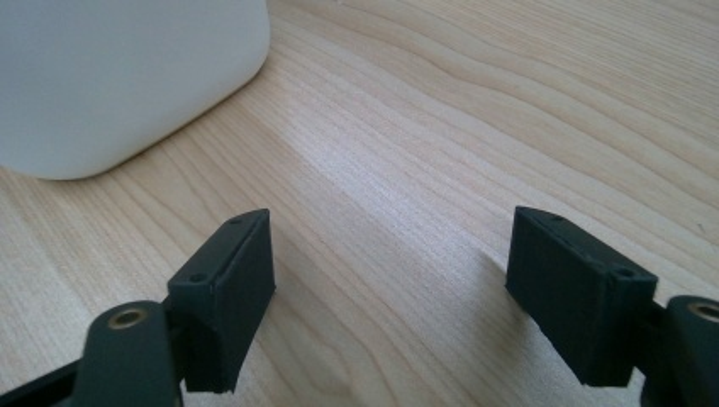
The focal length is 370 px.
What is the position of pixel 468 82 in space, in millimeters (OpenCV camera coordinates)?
(44, -48, 146)

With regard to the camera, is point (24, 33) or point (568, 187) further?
point (568, 187)

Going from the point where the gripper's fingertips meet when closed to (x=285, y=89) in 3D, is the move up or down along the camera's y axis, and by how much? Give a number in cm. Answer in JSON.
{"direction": "up", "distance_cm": 5.1}

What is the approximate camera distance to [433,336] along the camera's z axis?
0.10 m

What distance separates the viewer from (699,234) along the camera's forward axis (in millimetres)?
112

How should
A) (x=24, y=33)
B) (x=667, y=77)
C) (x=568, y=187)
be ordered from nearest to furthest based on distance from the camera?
(x=24, y=33) → (x=568, y=187) → (x=667, y=77)

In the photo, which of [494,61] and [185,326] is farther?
[494,61]

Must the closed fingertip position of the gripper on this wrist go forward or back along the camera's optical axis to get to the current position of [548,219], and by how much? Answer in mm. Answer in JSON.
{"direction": "back", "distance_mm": 33}

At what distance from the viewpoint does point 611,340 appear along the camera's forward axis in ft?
0.20

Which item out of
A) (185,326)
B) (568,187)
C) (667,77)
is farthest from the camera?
(667,77)

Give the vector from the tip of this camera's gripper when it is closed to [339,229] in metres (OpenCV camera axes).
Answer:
(-0.015, 0.002, 0.000)

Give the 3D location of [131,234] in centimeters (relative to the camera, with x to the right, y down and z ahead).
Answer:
(-6.9, 1.0, 11.2)

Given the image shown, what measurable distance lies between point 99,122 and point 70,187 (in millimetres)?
29

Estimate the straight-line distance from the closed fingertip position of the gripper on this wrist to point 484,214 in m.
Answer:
0.03

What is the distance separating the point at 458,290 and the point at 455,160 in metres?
0.05

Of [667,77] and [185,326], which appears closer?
[185,326]

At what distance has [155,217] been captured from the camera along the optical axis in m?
0.12

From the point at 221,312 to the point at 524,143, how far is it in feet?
0.37

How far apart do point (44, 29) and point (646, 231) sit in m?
0.17

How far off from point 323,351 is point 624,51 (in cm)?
17.1

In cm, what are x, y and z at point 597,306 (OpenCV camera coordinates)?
(4.0, 1.7, 6.1)

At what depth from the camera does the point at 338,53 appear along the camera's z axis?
155 mm

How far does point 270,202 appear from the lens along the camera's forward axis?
0.386ft

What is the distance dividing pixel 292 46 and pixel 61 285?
11.9cm

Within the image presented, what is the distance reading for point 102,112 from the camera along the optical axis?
106 mm

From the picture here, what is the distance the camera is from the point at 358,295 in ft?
0.34

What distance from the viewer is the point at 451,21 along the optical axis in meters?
0.17
